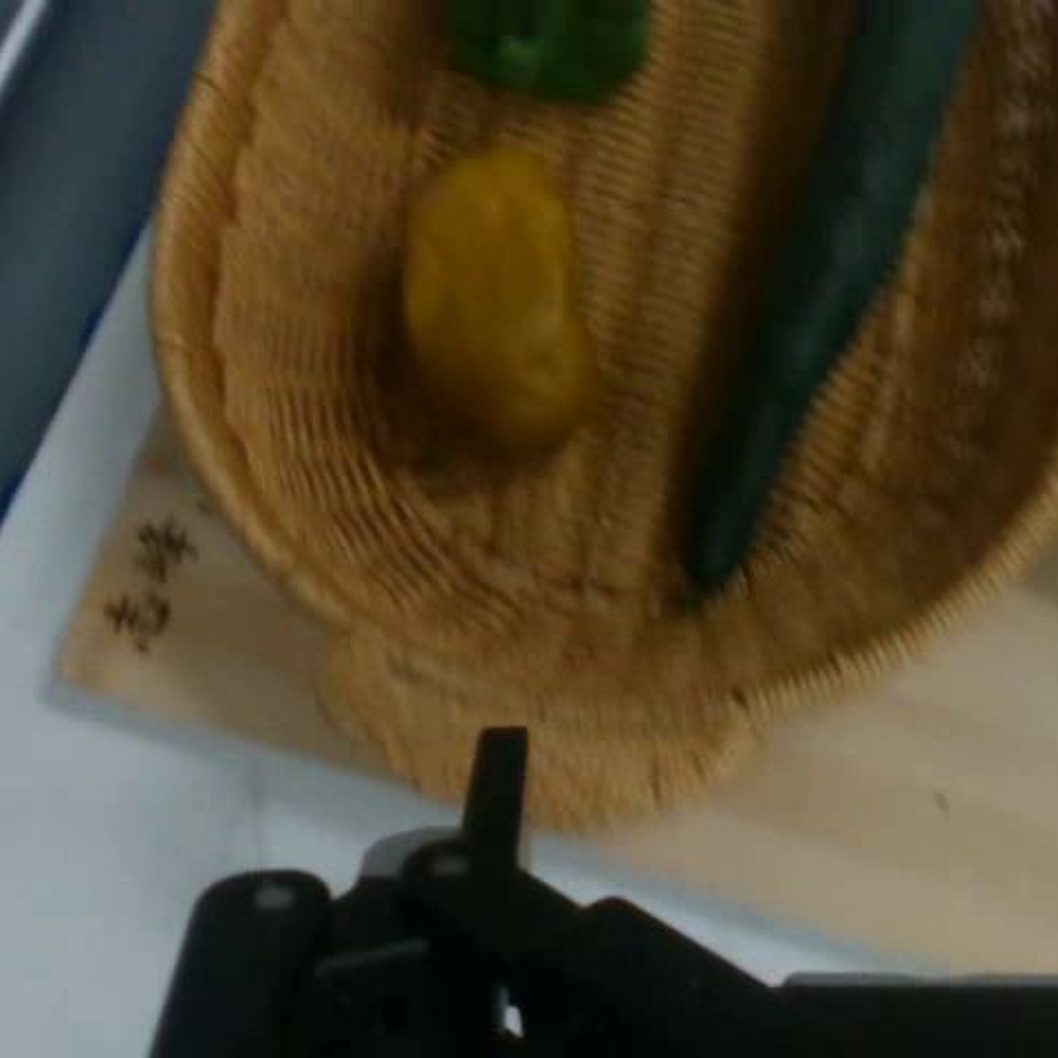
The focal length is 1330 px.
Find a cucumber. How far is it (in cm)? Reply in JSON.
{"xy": [909, 45], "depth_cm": 38.5}
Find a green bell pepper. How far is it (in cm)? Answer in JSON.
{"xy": [565, 49], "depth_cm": 43.0}
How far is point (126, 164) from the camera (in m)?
0.73
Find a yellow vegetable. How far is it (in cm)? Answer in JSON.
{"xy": [501, 351], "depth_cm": 37.9}
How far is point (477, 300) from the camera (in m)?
0.38
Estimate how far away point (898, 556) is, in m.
0.39
